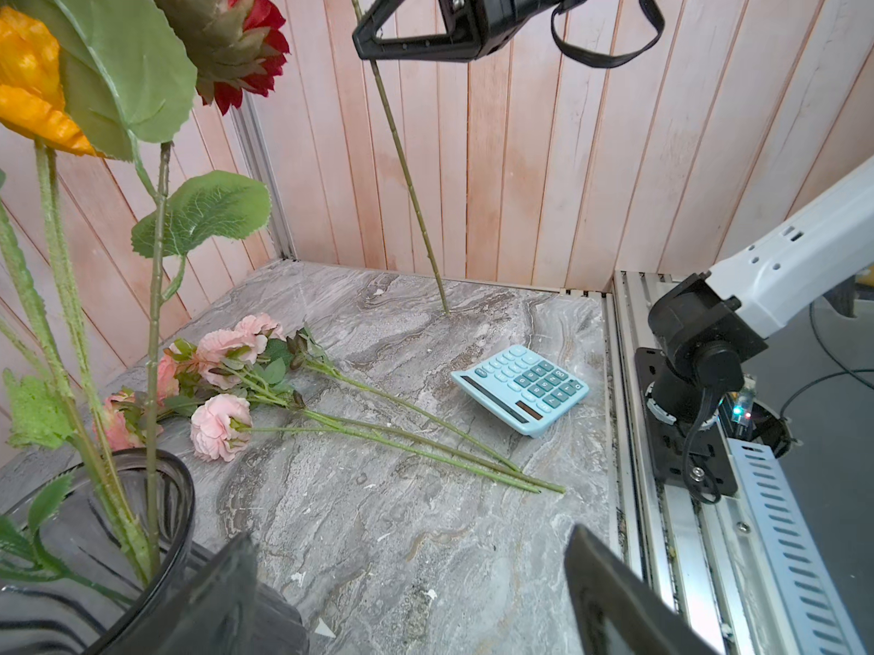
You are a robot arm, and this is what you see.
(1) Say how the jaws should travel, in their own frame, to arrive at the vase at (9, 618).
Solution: Left by 165 millimeters / down by 76 millimeters / forward by 22 millimeters
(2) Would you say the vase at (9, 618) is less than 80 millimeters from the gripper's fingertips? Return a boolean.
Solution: False
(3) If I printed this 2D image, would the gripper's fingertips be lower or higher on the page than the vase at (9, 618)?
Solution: Higher
